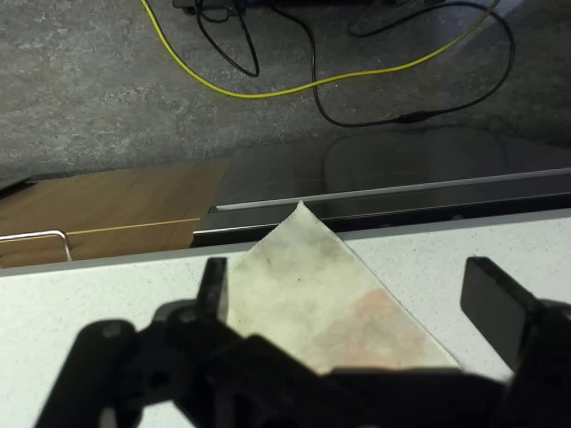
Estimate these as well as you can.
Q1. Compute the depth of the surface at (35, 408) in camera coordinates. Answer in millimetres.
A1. 524 millimetres.

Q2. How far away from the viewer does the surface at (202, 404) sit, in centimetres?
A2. 10.9 centimetres.

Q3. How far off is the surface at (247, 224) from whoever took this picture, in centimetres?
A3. 53.6 centimetres.

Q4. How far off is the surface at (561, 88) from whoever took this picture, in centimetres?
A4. 130.4 centimetres.

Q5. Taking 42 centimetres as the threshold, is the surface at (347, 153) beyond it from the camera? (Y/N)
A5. Y.

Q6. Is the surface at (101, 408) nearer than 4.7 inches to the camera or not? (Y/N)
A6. Y.

